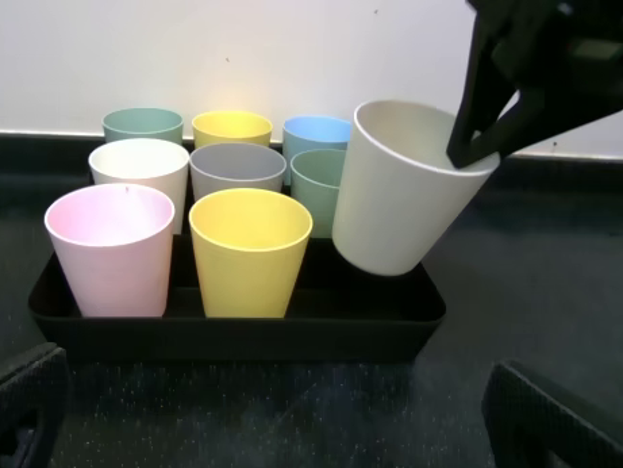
Ignoring sideways offset, the white cup is ahead of the fingertips along the tool axis by 137 millimeters.
The planar move that aligns the end effector with the white cup is 65 millimeters right and 3 millimeters up.
To line up with the black tray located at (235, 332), the gripper must shift left.
Along the tool axis, the black tray sits beyond the tool tip by 143 millimeters.
